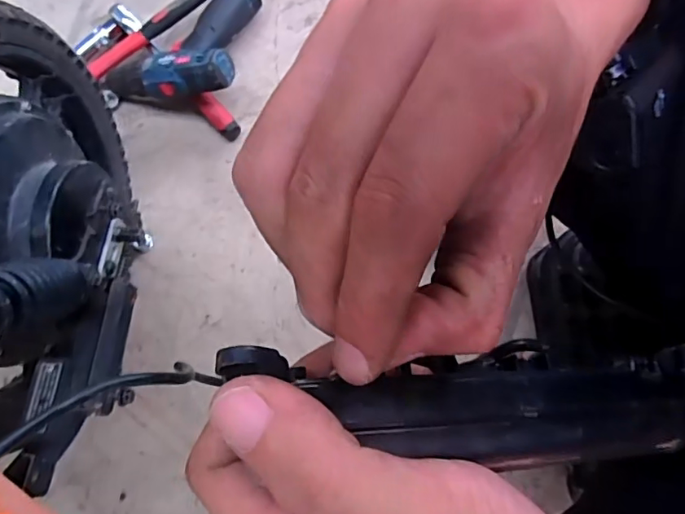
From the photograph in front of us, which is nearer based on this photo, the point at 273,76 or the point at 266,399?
the point at 266,399

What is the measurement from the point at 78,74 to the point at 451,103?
0.526 m

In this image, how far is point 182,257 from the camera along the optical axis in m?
0.680

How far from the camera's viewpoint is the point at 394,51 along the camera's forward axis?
11.2 centimetres

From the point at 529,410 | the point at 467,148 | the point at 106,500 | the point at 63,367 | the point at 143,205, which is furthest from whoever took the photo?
the point at 143,205

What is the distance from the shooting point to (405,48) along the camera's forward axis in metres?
0.111

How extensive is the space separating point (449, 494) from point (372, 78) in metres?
0.095

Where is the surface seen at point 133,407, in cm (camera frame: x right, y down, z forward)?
(-24.5, 17.7, 63.0)

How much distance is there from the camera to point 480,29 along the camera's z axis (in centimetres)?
10.3

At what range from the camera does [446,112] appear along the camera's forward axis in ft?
0.346

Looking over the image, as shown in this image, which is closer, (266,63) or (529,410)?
(529,410)

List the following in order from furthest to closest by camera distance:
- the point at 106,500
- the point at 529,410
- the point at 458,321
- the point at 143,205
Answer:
the point at 143,205
the point at 106,500
the point at 529,410
the point at 458,321

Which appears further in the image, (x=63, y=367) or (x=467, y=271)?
(x=63, y=367)

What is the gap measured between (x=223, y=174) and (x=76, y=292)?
34.1 centimetres

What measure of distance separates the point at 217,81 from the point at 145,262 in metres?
0.239

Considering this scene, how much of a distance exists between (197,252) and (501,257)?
589 millimetres

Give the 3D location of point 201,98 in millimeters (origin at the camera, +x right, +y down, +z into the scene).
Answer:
(-179, -202, 675)

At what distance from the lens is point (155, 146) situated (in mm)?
707

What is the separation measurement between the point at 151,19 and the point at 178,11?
0.037 metres

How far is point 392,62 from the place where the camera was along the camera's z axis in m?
0.112

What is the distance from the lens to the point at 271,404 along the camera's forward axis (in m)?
0.123

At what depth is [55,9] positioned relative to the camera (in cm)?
76.2

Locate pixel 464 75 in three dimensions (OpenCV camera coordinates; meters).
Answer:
(0.024, -0.035, 0.104)
